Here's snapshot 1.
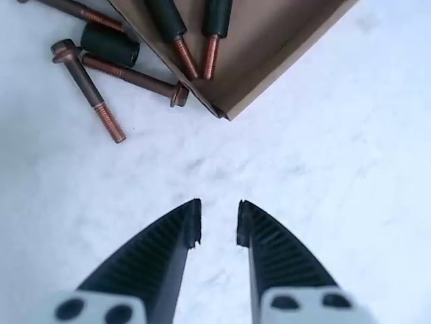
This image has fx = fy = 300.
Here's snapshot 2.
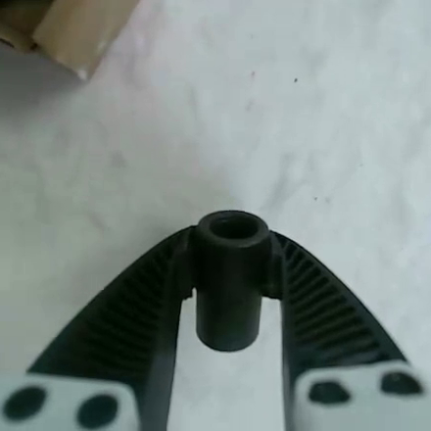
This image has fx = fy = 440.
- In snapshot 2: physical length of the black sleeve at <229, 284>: 4.2 cm
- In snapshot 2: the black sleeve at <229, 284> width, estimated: 2.1 cm
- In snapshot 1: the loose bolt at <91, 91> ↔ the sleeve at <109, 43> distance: 3.4 cm
